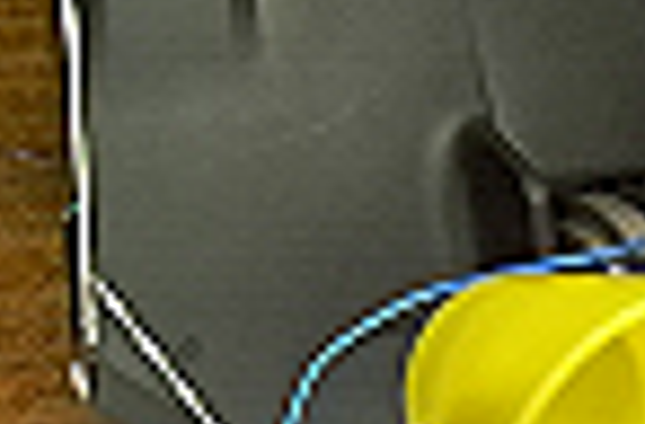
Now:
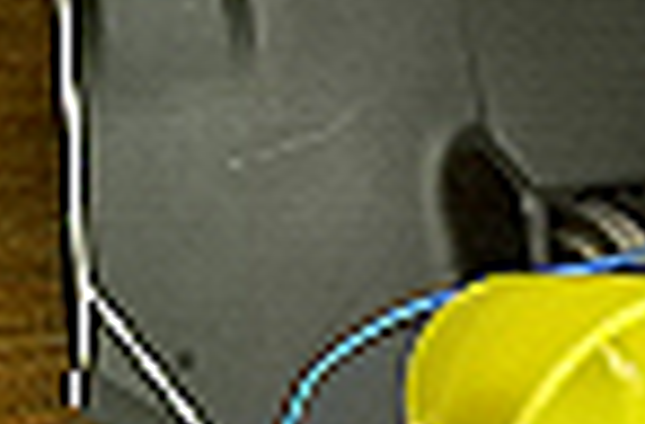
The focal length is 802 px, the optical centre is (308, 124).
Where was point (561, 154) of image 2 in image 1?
[565, 144]
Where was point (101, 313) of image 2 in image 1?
[101, 295]
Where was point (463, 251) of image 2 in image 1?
[467, 242]
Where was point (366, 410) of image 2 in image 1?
[371, 399]
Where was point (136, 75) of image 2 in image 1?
[142, 65]
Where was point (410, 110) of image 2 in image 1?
[415, 100]
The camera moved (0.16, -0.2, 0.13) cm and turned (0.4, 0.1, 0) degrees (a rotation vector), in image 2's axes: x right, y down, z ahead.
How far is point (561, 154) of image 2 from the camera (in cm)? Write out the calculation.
In image 1: (565, 144)
Lens distortion: small
Without the rotation = (565, 144) rotated by (-0.4, -0.1, 0) degrees = (564, 150)
Shift in y = 150 - 154 = -4 px, too small to triangulate
Depth by eye ≈ 49.3 cm
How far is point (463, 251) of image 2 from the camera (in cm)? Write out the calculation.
In image 1: (467, 242)
Lens distortion: small
Without the rotation = (467, 242) rotated by (-0.4, -0.1, 0) degrees = (466, 248)
Shift in x = 466 - 463 = 3 px, too small to triangulate
Depth by eye ≈ 43.3 cm
